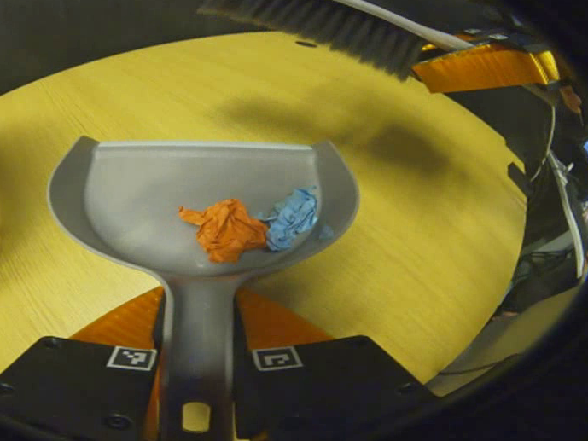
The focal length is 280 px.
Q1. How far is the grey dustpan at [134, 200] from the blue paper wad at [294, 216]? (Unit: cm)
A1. Roughly 10.0cm in a straight line.

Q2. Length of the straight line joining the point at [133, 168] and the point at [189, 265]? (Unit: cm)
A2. Straight line: 8.5cm.

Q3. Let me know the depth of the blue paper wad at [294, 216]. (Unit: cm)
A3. Looks like 16.6cm.

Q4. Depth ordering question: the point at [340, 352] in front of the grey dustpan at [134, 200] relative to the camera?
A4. Yes

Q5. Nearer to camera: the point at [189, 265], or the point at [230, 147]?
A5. The closer one is the point at [189, 265].

